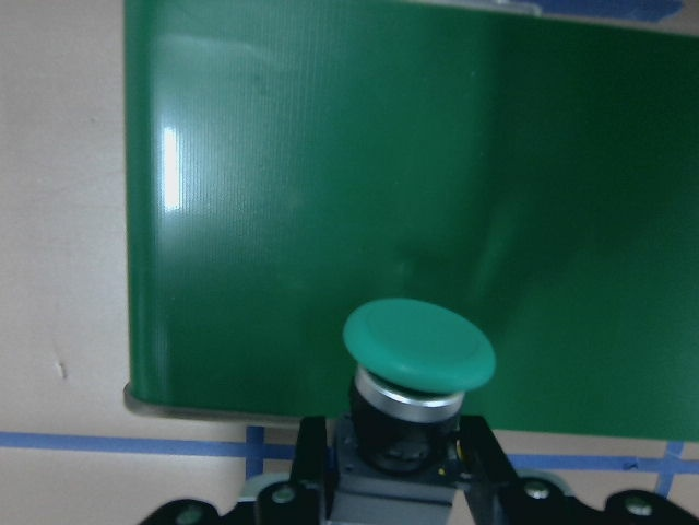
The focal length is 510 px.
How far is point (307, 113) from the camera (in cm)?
16.5
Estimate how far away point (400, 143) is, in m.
0.168
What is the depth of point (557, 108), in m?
0.166
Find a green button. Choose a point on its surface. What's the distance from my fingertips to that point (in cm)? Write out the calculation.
Where the fingertips would meet: pixel (391, 446), depth ≈ 16.0 cm
Green button: pixel (413, 343), depth ≈ 13.4 cm
Forward = object depth - fingertip depth = 13.4 - 16.0 = -2.6 cm
Right of the fingertips ≈ 0.4 cm
Down from the fingertips ≈ -3.6 cm
Total distance = √(forward² + right² + down²) = √((-2.6)² + 0.4² + (-3.6)²) = 4.5 cm
